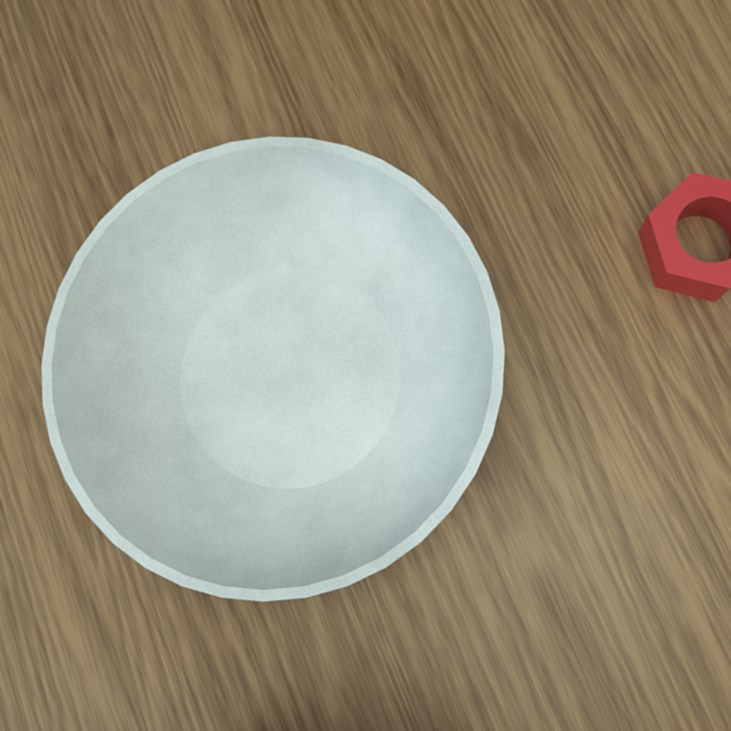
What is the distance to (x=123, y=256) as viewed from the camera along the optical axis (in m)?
0.267

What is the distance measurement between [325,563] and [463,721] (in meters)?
0.066

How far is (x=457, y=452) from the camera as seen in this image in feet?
0.801

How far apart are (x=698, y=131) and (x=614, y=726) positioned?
0.185 m

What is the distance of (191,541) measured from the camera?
0.253 meters

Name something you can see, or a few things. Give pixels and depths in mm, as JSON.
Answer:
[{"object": "nut", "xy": [667, 249], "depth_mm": 258}]

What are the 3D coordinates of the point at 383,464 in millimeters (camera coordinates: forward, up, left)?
(265, -30, -5)

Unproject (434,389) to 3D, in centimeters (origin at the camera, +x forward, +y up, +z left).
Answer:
(26.3, -0.7, -2.1)

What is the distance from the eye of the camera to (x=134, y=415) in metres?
0.271

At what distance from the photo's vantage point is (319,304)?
0.280 metres

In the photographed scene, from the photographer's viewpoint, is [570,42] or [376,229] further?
[570,42]

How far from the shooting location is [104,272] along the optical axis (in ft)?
0.868

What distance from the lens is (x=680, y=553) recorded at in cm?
25.9

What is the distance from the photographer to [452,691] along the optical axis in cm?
26.0

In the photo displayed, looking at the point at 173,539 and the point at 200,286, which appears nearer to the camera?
the point at 173,539

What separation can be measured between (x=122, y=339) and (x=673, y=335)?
17.1cm

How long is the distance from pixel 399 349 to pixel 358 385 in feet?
0.056
